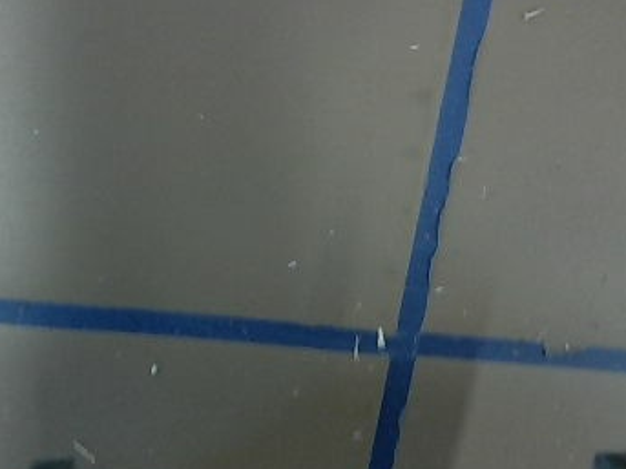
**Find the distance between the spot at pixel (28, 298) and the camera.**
~299 mm

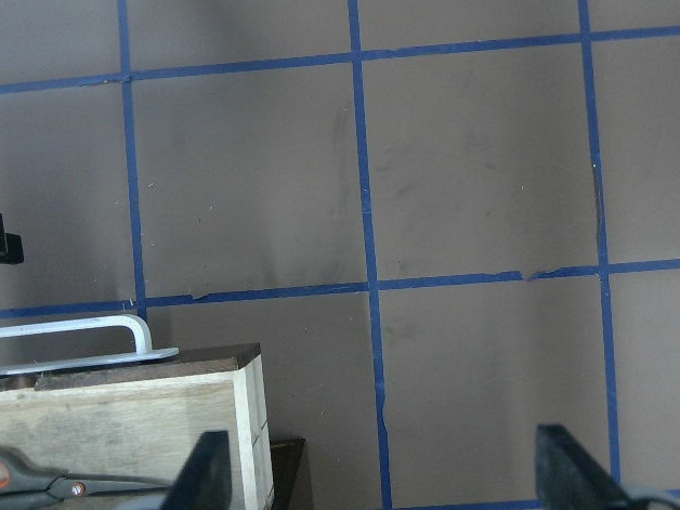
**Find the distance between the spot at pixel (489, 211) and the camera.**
~521 mm

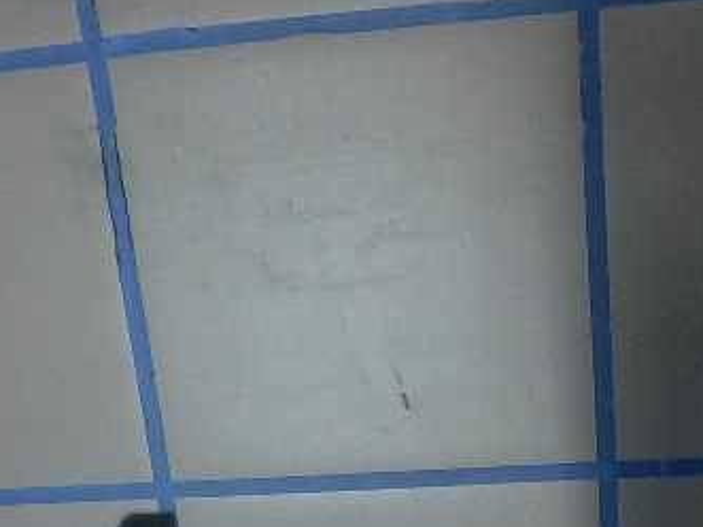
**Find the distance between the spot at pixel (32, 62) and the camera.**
~501 mm

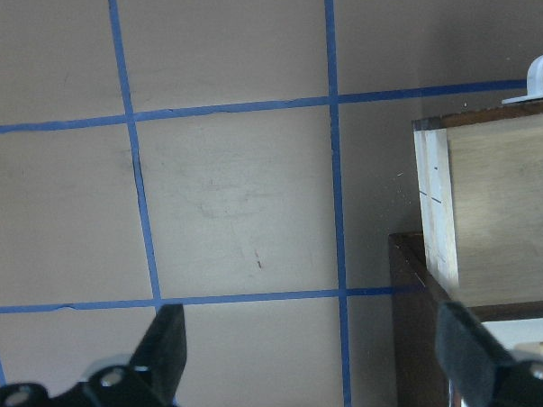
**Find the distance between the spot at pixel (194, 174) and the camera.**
~508 mm

